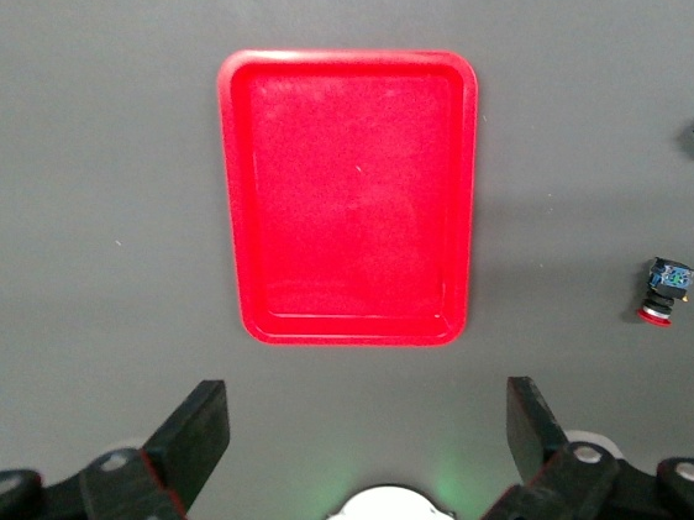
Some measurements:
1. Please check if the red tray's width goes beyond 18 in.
no
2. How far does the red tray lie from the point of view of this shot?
~20.9 in
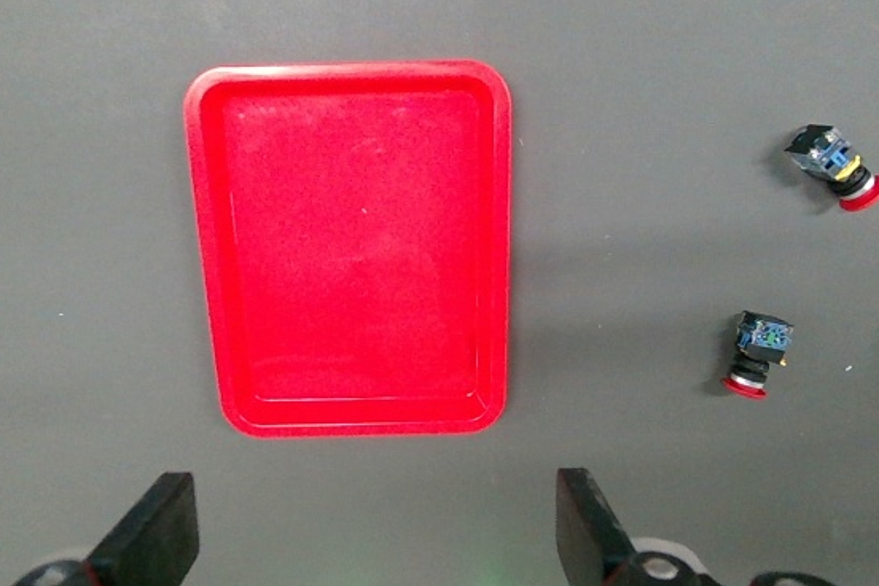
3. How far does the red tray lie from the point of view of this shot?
~21.3 in
